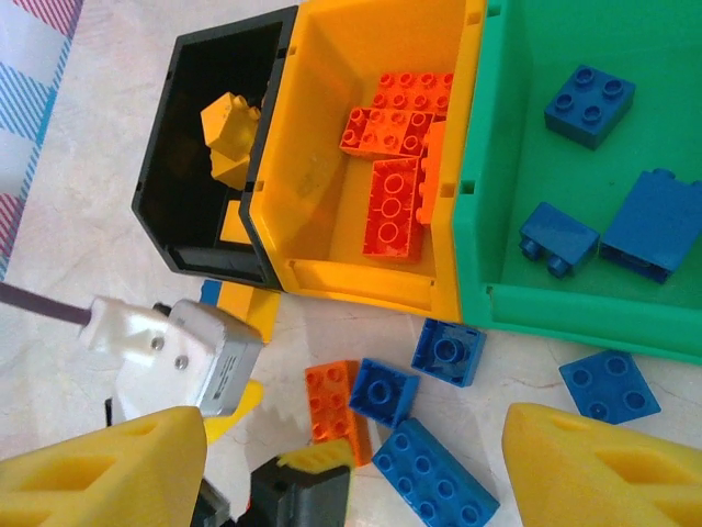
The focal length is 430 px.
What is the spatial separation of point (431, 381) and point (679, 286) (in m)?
0.136

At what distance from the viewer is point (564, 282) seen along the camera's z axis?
0.757 ft

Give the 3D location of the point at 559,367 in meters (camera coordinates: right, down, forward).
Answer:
(0.106, 0.051, 0.212)

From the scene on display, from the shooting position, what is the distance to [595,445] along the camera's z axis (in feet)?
0.230

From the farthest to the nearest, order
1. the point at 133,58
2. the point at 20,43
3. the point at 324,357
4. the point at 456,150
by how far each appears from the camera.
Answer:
1. the point at 20,43
2. the point at 133,58
3. the point at 324,357
4. the point at 456,150

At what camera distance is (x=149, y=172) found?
317 millimetres

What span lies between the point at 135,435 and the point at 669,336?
0.198 meters

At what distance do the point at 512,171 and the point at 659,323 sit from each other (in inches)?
4.20

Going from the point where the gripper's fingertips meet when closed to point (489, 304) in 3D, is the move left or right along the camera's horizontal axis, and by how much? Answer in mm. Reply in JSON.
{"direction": "right", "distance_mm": 68}

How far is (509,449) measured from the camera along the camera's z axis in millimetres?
90

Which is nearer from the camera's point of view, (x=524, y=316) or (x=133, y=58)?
(x=524, y=316)

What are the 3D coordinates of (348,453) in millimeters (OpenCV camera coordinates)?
(1, 101, 231)

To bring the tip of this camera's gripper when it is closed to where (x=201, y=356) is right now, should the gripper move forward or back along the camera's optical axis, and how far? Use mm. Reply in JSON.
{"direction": "forward", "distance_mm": 76}

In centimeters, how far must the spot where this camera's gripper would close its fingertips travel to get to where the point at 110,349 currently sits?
13.5

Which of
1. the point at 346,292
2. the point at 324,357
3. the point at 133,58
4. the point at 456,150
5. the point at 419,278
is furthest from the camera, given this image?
the point at 133,58

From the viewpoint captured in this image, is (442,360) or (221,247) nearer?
(442,360)

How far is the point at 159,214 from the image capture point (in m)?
0.328

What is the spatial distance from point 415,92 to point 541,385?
0.661ft

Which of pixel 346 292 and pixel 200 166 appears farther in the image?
pixel 200 166

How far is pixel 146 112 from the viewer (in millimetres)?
477

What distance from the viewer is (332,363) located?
0.275 m

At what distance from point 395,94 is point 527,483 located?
0.267m

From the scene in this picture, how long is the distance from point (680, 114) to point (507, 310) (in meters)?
0.140

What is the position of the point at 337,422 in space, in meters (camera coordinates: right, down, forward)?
(-0.005, 0.095, 0.261)

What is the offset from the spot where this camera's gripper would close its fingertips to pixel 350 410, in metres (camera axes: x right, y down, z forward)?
(0.001, 0.053, 0.168)

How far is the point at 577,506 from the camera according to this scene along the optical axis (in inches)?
2.56

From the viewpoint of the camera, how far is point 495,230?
218 mm
